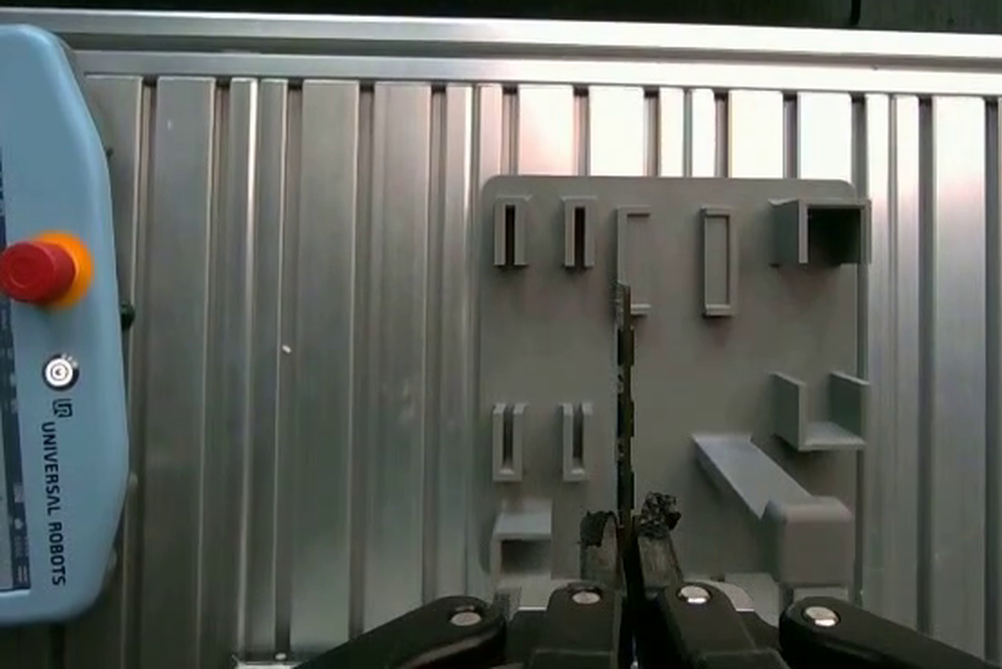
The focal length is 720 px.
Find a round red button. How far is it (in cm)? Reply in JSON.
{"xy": [38, 271], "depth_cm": 32.8}
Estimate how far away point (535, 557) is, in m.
0.365
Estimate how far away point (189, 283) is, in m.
0.387
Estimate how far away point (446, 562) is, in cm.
39.1
